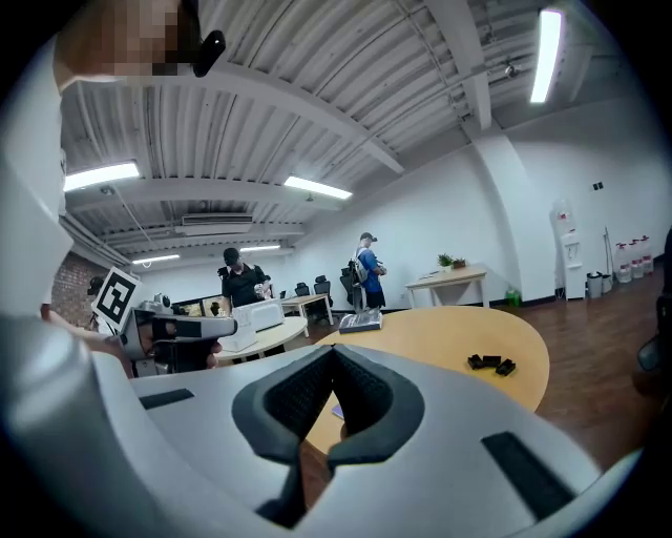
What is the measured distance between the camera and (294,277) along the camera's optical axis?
18.808 ft

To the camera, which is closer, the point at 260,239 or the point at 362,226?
the point at 362,226

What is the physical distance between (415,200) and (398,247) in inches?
37.97

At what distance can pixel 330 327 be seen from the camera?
3400 mm

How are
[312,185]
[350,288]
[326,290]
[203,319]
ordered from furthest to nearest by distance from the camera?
[326,290], [350,288], [312,185], [203,319]

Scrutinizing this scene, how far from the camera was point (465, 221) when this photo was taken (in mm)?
2070

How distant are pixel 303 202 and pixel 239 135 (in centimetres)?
172.8

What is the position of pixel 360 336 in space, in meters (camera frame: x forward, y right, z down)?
(0.815, 0.150, 0.383)

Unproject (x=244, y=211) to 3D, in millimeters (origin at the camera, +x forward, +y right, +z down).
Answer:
(3305, -2070, -1277)

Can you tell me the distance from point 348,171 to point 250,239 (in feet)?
12.77

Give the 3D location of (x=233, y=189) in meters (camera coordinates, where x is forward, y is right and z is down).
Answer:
(2.166, -1.603, -1.240)

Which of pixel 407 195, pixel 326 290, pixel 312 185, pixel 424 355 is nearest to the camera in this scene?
pixel 424 355

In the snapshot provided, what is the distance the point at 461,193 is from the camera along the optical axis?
79.81 inches

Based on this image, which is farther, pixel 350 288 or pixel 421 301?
pixel 350 288

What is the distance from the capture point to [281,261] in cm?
586.0

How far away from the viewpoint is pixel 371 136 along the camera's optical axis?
5.106ft

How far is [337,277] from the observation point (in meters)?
4.38

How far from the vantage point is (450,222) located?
88.40 inches

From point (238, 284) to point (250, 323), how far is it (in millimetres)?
444

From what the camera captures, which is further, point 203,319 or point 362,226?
point 362,226

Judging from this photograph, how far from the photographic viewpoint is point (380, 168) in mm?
2913

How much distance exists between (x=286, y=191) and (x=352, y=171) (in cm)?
136.7

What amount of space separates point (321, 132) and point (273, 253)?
13.868 feet
